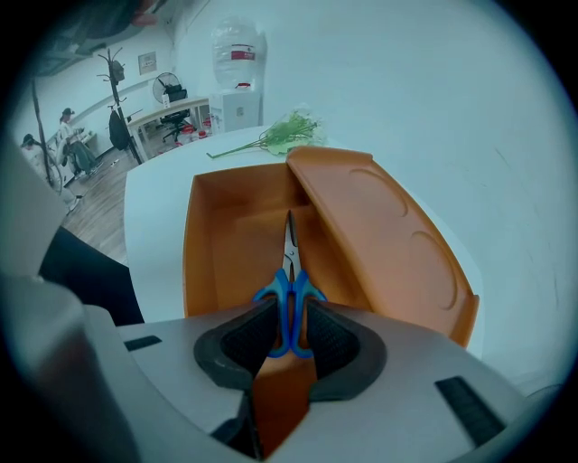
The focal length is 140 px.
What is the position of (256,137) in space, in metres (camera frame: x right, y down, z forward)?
(-0.091, -0.246, 0.315)

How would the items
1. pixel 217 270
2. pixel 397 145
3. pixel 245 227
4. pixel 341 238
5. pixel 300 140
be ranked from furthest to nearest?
pixel 397 145 → pixel 300 140 → pixel 245 227 → pixel 217 270 → pixel 341 238

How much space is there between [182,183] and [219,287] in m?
0.197

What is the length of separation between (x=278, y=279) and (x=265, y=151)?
28.0 cm

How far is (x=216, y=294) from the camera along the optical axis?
119 mm

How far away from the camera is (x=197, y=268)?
0.316ft

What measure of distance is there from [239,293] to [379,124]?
68.3 centimetres

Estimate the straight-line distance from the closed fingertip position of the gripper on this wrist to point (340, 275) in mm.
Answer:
73

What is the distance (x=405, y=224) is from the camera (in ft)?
0.402

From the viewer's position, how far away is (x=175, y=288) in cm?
11.1

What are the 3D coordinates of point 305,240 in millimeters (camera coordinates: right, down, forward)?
(18, 11, 163)

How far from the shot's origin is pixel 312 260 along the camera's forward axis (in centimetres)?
15.0

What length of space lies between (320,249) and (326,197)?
6.3 centimetres

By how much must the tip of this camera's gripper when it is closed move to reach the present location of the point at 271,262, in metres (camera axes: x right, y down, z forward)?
(-0.013, -0.019, 0.036)

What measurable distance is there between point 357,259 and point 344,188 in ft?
0.265

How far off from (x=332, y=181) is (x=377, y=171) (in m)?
0.090

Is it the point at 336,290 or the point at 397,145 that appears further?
the point at 397,145

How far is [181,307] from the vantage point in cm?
10.3

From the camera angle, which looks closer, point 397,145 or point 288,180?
point 288,180

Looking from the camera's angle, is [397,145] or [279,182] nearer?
[279,182]

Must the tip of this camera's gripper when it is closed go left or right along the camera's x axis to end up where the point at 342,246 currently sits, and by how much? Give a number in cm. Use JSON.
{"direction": "right", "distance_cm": 4.8}

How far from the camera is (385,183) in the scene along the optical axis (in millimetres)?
159

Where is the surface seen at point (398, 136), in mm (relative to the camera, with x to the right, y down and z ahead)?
(408, -358, 372)

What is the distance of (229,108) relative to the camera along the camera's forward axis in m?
0.626

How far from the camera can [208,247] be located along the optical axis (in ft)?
0.436

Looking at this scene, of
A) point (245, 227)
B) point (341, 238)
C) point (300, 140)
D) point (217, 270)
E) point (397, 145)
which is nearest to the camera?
point (341, 238)
